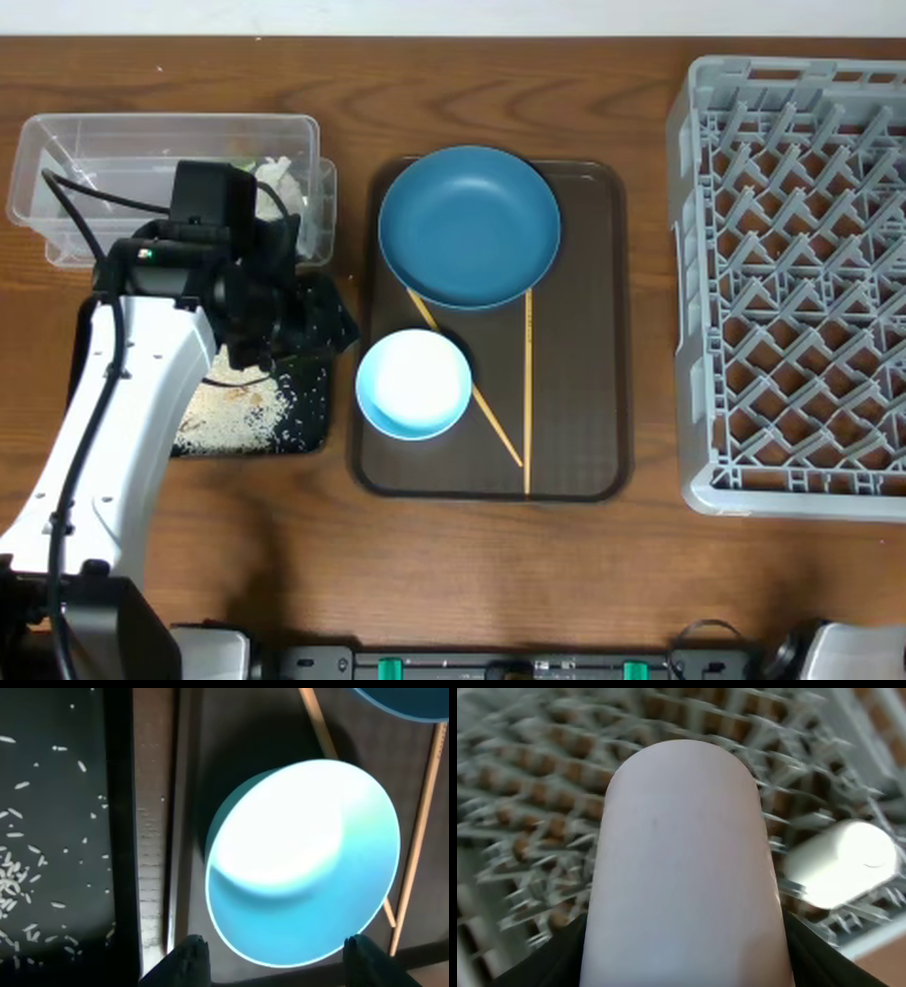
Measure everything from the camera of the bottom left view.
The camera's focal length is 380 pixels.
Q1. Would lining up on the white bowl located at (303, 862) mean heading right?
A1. yes

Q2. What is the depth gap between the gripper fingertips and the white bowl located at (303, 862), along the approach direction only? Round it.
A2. around 15 cm

